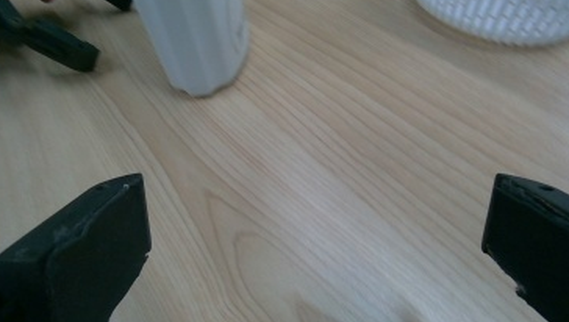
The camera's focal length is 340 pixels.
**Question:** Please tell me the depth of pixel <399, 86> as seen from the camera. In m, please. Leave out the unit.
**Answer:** 0.208

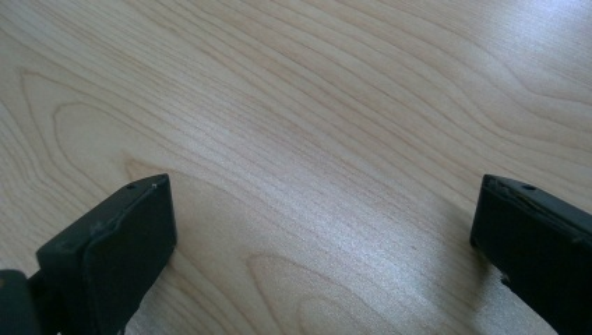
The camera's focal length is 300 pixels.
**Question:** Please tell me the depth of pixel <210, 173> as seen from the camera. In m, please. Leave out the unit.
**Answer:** 0.107

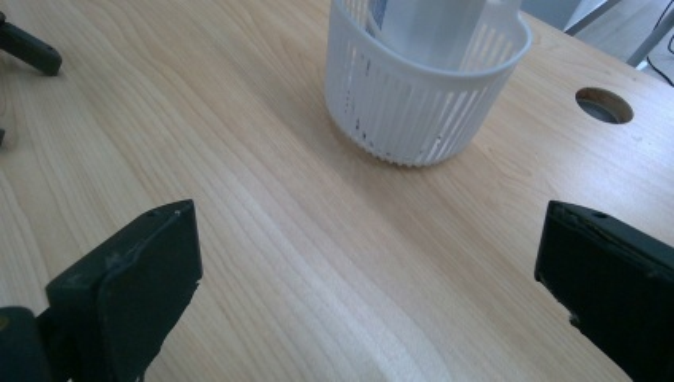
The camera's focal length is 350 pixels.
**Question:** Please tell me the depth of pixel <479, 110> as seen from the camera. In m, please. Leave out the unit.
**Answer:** 0.210

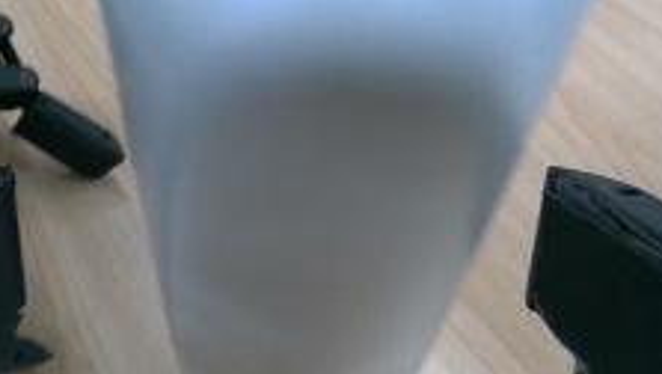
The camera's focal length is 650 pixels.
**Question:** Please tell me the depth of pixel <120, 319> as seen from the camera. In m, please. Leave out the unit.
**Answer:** 0.222

